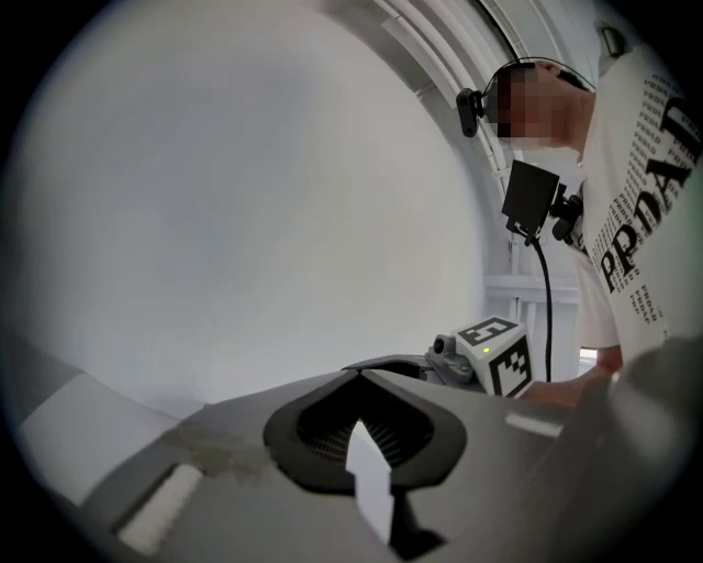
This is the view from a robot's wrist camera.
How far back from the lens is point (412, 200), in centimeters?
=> About 63.9 cm.
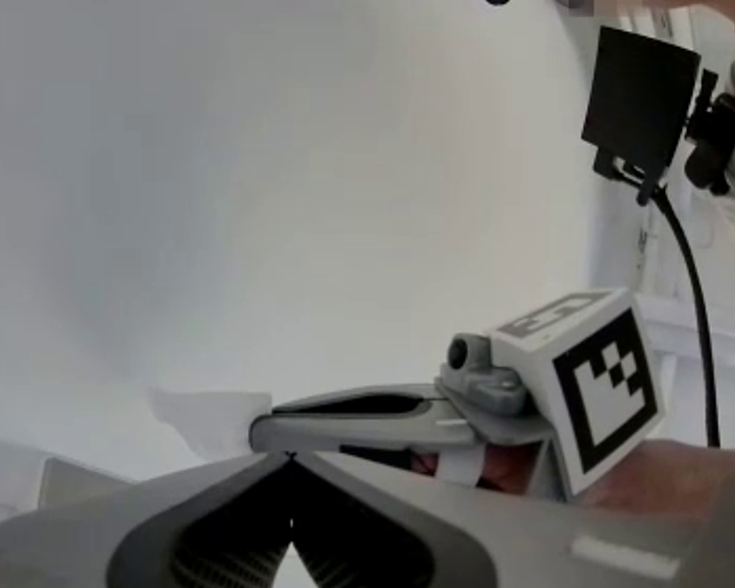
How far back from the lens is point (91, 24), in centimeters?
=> About 13.7 cm.
